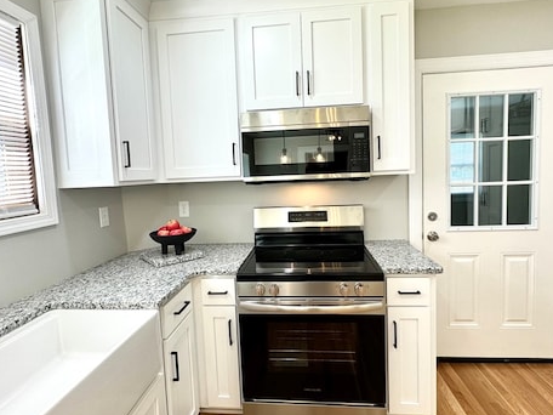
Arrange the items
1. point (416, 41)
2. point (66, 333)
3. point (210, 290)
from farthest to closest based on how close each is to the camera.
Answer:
point (416, 41)
point (210, 290)
point (66, 333)

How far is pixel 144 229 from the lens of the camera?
2.31m

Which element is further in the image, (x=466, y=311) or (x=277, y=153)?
(x=466, y=311)

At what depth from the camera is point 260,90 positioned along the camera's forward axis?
191 cm

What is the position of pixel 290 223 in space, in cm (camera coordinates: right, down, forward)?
(9, 11, 218)

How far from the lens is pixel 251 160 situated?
74.4 inches

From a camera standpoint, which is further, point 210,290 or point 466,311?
point 466,311

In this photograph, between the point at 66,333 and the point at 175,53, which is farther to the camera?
the point at 175,53

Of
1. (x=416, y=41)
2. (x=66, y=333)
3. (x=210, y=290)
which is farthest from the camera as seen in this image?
(x=416, y=41)

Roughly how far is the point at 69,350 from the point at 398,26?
89.5 inches

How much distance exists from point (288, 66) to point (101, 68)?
3.24ft

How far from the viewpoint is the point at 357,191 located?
220 cm

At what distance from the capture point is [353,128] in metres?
1.80

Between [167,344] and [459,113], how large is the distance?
2189 millimetres

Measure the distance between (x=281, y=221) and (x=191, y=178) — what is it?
2.15 feet

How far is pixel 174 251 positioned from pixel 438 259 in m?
1.80

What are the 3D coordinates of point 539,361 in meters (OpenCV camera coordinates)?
(1.81, 1.05, 2.26)

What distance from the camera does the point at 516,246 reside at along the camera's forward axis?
2.18 m

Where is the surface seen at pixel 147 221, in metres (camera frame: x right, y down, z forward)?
(-0.93, 0.10, 2.32)

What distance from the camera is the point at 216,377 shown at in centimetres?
180

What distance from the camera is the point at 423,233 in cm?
221

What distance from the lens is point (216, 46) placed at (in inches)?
75.4

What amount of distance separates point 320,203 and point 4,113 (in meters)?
1.75
